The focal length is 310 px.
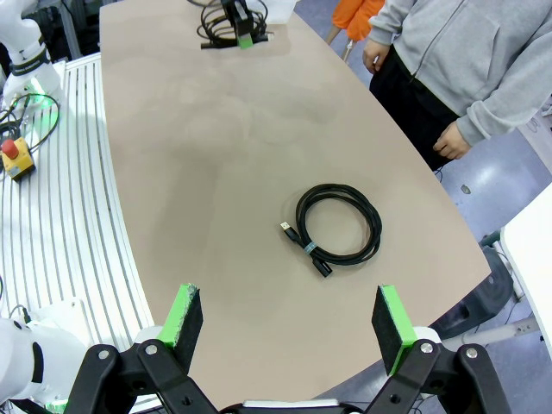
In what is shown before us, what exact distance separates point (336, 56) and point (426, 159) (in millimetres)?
451

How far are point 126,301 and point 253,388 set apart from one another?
0.307m

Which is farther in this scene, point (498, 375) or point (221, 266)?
point (498, 375)

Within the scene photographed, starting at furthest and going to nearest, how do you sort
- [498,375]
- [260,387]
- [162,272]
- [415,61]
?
[498,375] → [415,61] → [162,272] → [260,387]

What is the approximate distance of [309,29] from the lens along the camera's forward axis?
2.652ft

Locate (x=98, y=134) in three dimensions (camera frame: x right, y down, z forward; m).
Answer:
(-0.463, -0.209, 0.701)

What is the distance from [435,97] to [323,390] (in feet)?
2.571

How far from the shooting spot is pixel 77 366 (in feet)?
1.365

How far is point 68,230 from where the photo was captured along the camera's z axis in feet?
1.882

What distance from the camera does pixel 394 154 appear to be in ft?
2.019

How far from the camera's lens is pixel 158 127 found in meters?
0.553

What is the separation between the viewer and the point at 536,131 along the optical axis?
100.07 inches

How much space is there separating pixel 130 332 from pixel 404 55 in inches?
38.45

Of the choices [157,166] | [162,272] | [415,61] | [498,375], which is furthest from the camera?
[498,375]

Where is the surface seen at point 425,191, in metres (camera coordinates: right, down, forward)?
(0.300, -0.046, 0.585)

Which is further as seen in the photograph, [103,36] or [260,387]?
[103,36]

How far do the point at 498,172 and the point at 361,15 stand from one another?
1565mm

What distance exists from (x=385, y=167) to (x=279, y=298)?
340 mm

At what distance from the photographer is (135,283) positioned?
0.551 m

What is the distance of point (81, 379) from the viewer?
72mm

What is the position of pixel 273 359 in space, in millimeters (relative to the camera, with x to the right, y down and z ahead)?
(-5, 200, 403)

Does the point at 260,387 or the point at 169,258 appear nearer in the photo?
the point at 260,387

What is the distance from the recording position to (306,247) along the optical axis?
0.466 meters
